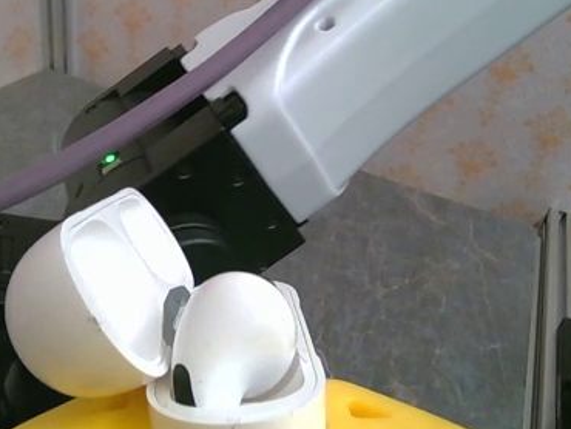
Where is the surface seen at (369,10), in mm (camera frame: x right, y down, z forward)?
(24, -59, 176)

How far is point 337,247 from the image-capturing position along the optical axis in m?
0.623

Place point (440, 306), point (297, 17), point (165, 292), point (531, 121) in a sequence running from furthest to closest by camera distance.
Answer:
point (531, 121) → point (440, 306) → point (297, 17) → point (165, 292)

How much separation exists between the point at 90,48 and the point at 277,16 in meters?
0.795

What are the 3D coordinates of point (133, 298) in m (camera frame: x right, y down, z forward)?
(-0.018, 0.010, 0.073)

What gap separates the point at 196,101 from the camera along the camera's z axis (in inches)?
7.23

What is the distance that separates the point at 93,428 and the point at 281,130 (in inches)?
4.64

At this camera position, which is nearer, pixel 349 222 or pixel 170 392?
pixel 170 392

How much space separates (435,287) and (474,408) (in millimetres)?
137

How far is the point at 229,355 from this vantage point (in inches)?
2.73

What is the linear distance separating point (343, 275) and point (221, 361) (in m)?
0.521

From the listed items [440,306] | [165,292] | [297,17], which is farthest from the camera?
[440,306]

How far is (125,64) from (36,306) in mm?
879

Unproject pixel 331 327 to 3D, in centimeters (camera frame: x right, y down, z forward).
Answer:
(3.8, 9.6, 52.4)

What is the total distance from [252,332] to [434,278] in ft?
1.824

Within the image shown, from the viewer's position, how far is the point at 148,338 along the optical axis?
7.0 cm

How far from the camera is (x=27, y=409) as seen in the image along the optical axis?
0.209 meters

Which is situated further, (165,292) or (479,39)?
(479,39)

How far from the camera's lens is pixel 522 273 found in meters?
0.638

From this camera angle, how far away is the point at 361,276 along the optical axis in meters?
0.588

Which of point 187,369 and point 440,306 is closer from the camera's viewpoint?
point 187,369

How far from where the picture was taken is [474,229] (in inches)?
27.31

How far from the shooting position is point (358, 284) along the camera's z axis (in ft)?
1.896
